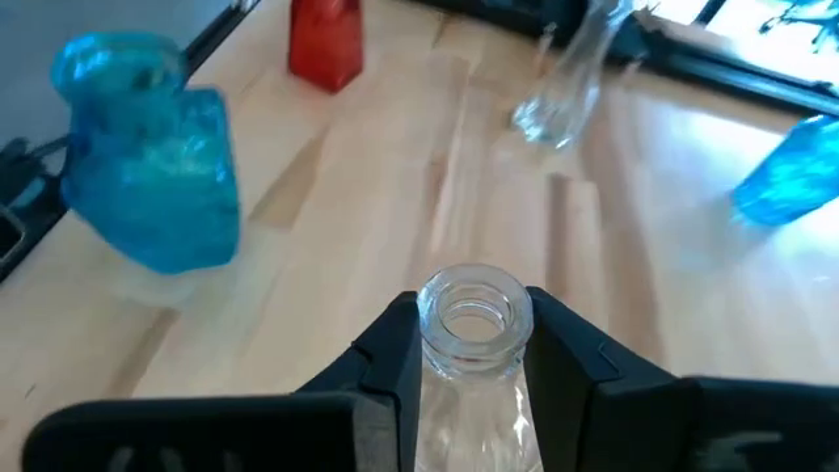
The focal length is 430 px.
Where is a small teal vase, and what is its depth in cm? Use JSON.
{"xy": [150, 169], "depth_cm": 18.2}
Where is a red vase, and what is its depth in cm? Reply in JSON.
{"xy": [324, 39], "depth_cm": 34.6}
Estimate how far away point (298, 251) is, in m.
0.281
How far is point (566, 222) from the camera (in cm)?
34.4
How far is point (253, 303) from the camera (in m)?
0.255
